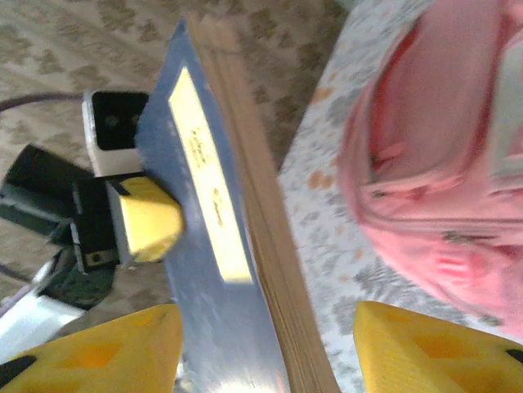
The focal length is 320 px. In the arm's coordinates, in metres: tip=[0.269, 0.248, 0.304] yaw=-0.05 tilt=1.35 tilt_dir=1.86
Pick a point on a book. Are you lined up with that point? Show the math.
Book: at (242, 286)
Spot straight below the gripper: (522, 379)
Offset right in the picture ~ -0.028 m
Offset up in the picture ~ 0.024 m
Picture right, in the arm's axes = (cos(yaw), sin(yaw)) = (cos(-0.05), sin(-0.05)) = (0.999, -0.050)
Picture up, in the arm's axes = (-sin(yaw), cos(yaw)) = (0.050, 0.999)
Move = offset right * picture right + offset up * picture up = -0.028 * (0.999, -0.050) + 0.024 * (0.050, 0.999) = (-0.027, 0.025) m
Target = tip + move = (0.269, 0.248) + (-0.027, 0.025) = (0.242, 0.273) m
Distance to move = sqrt((-0.027)**2 + 0.025**2) = 0.037 m
Lined up (within 0.02 m)? 0.037 >= 0.02, so no
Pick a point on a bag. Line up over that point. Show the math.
Bag: at (431, 160)
Spot straight below the gripper: (522, 379)
Offset right in the picture ~ 0.011 m (measured parallel to the ground, though from here the point appears left of the landing spot)
Offset up in the picture ~ 0.152 m
Picture right, in the arm's axes = (cos(yaw), sin(yaw)) = (cos(-0.05), sin(-0.05)) = (0.999, -0.050)
Picture up, in the arm's axes = (-sin(yaw), cos(yaw)) = (0.050, 0.999)
Move = offset right * picture right + offset up * picture up = 0.011 * (0.999, -0.050) + 0.152 * (0.050, 0.999) = (0.019, 0.151) m
Target = tip + move = (0.269, 0.248) + (0.019, 0.151) = (0.288, 0.399) m
Distance to move = sqrt(0.019**2 + 0.151**2) = 0.152 m
Lined up to begin with (within 0.02 m)? 0.152 >= 0.02, so no
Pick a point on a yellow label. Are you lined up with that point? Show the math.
Yellow label: at (200, 151)
Spot straight below the gripper: (522, 379)
Offset right in the picture ~ -0.014 m
Offset up in the picture ~ 0.072 m
Picture right, in the arm's axes = (cos(yaw), sin(yaw)) = (cos(-0.05), sin(-0.05)) = (0.999, -0.050)
Picture up, in the arm's axes = (-sin(yaw), cos(yaw)) = (0.050, 0.999)
Move = offset right * picture right + offset up * picture up = -0.014 * (0.999, -0.050) + 0.072 * (0.050, 0.999) = (-0.010, 0.073) m
Target = tip + move = (0.269, 0.248) + (-0.010, 0.073) = (0.259, 0.321) m
Distance to move = sqrt((-0.010)**2 + 0.073**2) = 0.074 m
Lined up (within 0.02 m)? 0.074 >= 0.02, so no
